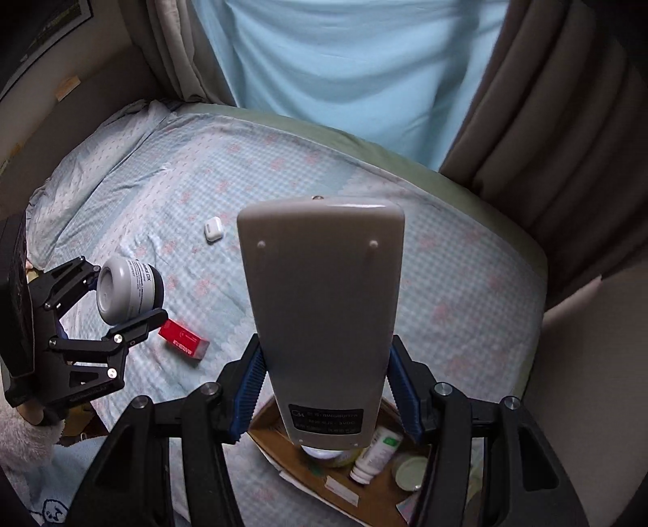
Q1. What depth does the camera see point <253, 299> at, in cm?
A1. 9.3 cm from the camera.

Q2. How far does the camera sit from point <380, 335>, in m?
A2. Roughly 0.093 m.

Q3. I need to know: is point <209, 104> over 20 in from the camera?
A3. yes

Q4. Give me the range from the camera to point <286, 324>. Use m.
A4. It's roughly 0.095 m from the lens.

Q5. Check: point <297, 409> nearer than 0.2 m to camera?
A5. yes

